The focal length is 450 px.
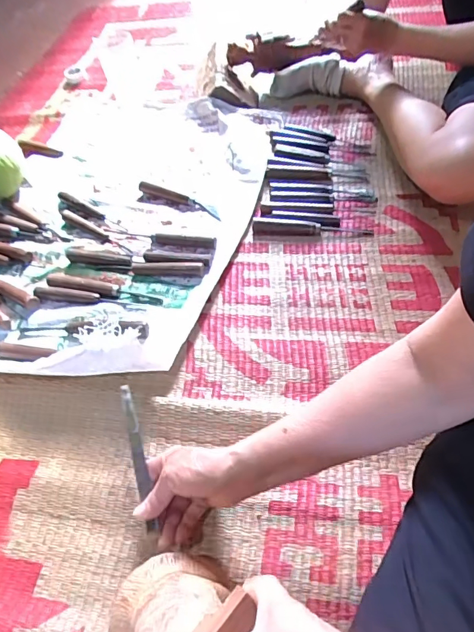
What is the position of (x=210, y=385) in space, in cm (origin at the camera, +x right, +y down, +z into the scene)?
(-3.4, 9.0, 57.3)

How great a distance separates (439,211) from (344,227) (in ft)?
0.503

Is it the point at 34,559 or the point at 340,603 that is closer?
the point at 340,603

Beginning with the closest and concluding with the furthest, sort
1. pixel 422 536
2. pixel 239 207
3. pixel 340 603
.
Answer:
pixel 422 536 → pixel 340 603 → pixel 239 207

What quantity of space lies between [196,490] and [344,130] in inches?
27.77

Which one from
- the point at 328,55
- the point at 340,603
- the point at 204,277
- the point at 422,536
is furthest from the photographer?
the point at 328,55

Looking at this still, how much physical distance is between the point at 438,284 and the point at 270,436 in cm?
36.4

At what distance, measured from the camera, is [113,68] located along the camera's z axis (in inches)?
36.32

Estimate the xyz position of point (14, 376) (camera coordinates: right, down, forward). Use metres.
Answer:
(-0.295, 0.081, 0.591)

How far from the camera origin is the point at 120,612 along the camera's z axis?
0.387 metres

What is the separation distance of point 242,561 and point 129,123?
0.789 metres

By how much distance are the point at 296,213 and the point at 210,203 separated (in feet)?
0.480

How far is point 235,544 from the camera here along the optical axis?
468 mm

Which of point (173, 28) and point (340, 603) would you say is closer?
point (340, 603)

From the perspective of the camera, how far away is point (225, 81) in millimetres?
850

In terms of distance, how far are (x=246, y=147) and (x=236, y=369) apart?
0.438 metres

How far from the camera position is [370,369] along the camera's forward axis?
14.96 inches

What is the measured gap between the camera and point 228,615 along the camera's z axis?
278 millimetres

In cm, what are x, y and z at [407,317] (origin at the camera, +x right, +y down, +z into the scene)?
(23.0, 0.2, 60.3)

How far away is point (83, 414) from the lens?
0.556 metres

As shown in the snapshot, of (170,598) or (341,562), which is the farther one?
(341,562)

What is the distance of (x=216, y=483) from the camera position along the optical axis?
0.418 meters

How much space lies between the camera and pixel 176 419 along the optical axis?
1.766 ft
